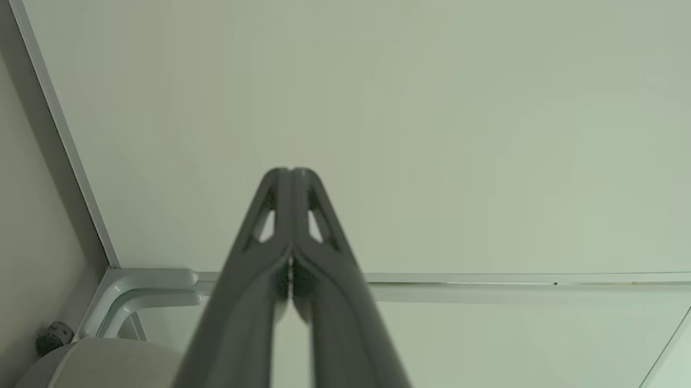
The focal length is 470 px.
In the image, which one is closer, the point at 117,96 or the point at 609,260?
the point at 117,96

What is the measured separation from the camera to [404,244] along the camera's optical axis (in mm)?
898

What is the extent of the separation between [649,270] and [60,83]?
108.9cm

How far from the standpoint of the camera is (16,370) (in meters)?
0.703

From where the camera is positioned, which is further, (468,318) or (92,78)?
(468,318)

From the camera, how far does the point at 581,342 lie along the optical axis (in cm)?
105.3

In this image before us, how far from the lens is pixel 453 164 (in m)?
0.784

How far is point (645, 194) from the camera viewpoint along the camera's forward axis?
2.705 ft

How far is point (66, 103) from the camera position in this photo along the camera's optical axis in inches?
26.62

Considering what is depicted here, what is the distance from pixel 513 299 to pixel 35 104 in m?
0.956

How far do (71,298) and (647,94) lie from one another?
103.6cm

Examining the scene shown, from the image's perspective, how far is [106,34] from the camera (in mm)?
614

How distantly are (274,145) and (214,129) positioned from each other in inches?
3.96

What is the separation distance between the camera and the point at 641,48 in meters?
0.658

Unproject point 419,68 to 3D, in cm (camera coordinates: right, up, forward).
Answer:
(10.6, 18.1, 67.6)

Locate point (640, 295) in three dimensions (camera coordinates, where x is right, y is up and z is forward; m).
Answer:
(0.550, -0.188, 0.960)

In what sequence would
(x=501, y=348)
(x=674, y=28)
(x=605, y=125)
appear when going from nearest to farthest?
(x=674, y=28) → (x=605, y=125) → (x=501, y=348)

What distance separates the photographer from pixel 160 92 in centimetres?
67.7

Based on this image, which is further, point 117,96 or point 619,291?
point 619,291

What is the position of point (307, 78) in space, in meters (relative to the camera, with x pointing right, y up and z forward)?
(-0.054, 0.173, 0.678)

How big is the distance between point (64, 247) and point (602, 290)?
102.7cm

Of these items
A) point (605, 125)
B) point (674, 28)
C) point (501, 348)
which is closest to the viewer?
point (674, 28)

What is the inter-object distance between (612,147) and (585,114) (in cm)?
8.1
